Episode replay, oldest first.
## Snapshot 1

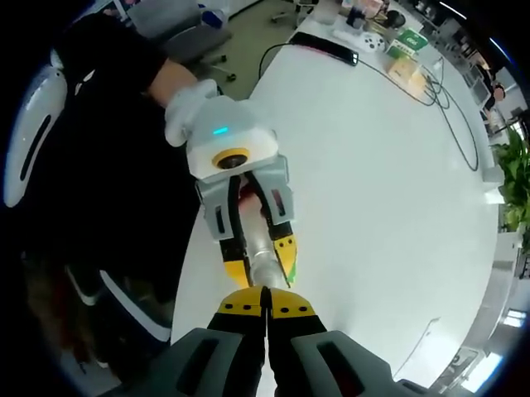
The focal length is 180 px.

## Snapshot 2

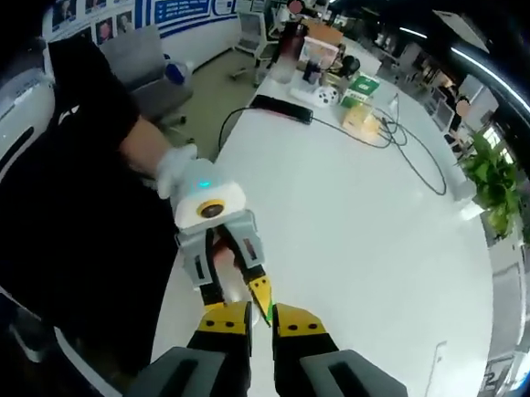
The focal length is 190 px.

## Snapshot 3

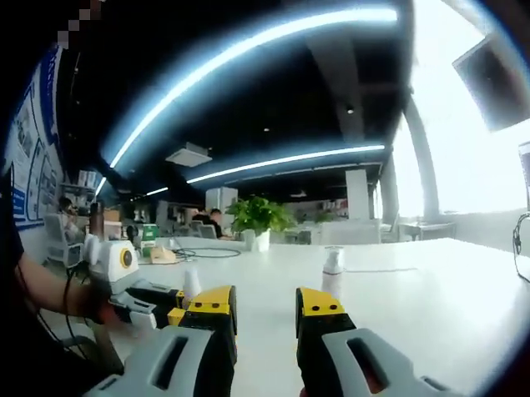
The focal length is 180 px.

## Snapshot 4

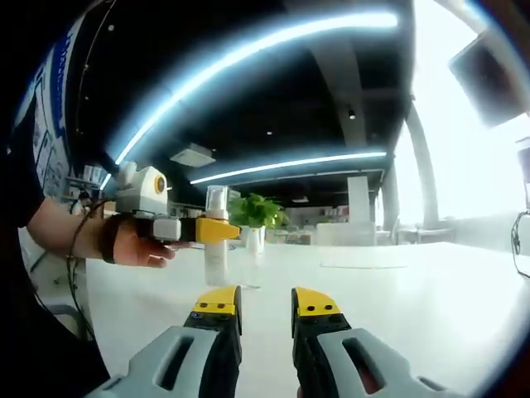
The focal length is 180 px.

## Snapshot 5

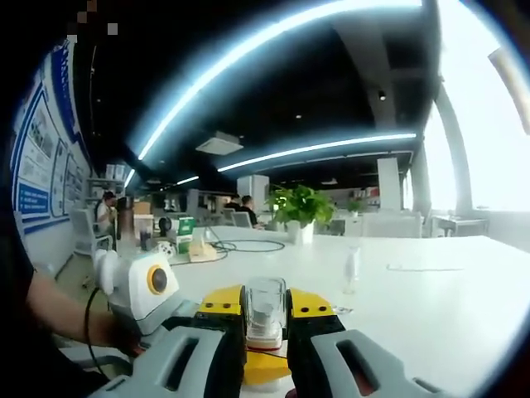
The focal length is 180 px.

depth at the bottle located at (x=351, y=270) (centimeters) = 26.2
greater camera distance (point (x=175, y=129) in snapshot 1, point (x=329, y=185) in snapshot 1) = point (x=329, y=185) in snapshot 1
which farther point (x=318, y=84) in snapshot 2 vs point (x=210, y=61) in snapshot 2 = point (x=210, y=61) in snapshot 2
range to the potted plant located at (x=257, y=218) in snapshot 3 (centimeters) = 94.3
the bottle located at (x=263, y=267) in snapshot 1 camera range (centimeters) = 16.3
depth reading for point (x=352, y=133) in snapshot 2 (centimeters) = 48.4
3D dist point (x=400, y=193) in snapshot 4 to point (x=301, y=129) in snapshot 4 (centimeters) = 263.7
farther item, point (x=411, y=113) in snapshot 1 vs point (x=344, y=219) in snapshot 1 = point (x=411, y=113) in snapshot 1
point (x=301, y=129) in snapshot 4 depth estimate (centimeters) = 315.9
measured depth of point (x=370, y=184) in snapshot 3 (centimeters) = 530.0
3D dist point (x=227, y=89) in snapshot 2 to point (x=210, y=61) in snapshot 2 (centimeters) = 112.4
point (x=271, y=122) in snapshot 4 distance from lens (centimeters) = 300.8
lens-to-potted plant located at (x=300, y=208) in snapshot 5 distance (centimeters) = 86.7
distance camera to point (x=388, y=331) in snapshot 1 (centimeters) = 22.3
